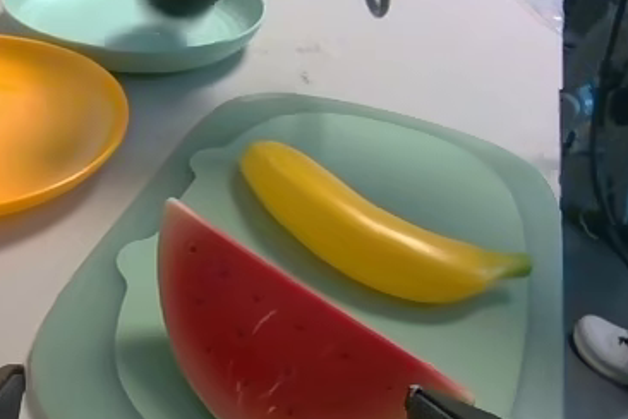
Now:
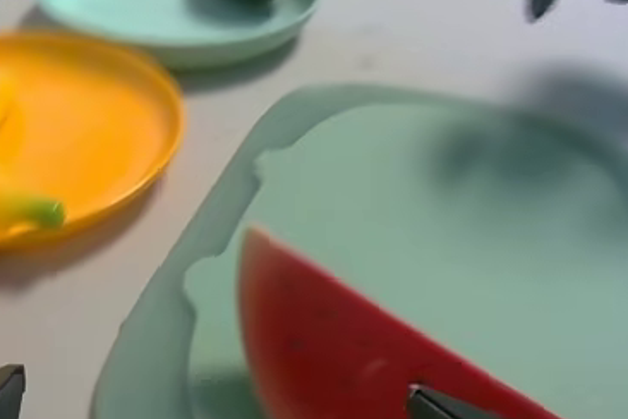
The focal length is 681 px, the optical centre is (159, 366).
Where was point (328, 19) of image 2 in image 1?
[271, 38]
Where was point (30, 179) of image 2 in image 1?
out of view
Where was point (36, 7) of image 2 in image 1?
[0, 13]
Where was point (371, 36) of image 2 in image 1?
[308, 53]
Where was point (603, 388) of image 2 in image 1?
[480, 357]
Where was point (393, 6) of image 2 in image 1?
[331, 27]
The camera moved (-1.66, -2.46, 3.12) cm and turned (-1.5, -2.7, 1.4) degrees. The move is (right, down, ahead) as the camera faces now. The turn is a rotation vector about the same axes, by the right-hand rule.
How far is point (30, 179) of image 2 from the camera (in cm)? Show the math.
Match in image 1: out of view, so can't triangulate
Depth by eye ≈ 35.0 cm
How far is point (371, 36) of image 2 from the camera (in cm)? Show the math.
Match in image 1: (308, 53)
Lens distortion: small
Corrected for the turn = (308, 53) rotated by (1.5, 2.7, -1.4) degrees = (336, 23)
Parallax in x = 336 − 371 = -35 px
Pixels from centre = 336 − 159 = 177 px
Depth = (focal length × move right − pixels from centre × move ahead) / parallax = (681 × (-1.66) − 177 × 3.12) / (-35) = (-1130.46 − 552.24) / (-35) = -1682.7 / (-35) = 48.1 cm
